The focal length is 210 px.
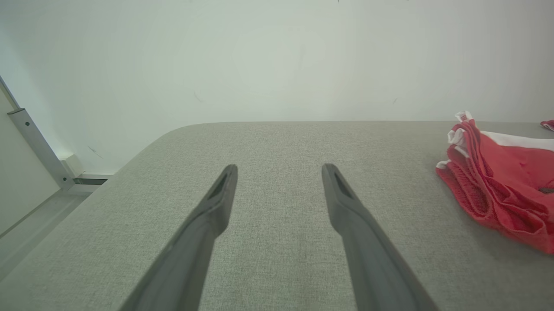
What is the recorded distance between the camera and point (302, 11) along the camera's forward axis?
0.524 m

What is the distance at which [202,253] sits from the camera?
0.070m

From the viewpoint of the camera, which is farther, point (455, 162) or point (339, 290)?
point (455, 162)

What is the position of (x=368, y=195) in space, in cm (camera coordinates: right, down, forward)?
(11.4, 3.9, 26.1)

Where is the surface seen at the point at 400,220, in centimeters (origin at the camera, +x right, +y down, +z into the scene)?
(13.7, 6.2, 23.1)

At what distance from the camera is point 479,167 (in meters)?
0.220

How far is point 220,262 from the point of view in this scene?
20.7 centimetres

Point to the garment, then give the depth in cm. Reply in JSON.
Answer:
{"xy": [497, 181], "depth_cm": 19.9}

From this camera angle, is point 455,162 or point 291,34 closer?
point 455,162

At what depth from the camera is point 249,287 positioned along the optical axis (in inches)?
7.43

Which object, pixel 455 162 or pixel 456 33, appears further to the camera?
pixel 456 33

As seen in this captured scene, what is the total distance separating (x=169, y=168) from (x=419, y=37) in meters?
0.669

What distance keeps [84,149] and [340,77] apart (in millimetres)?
959

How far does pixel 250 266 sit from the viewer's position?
204mm

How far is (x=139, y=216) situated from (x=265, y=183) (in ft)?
0.548

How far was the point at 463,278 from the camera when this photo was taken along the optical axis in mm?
180

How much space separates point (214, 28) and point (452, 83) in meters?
0.678

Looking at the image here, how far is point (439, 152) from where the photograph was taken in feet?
1.093
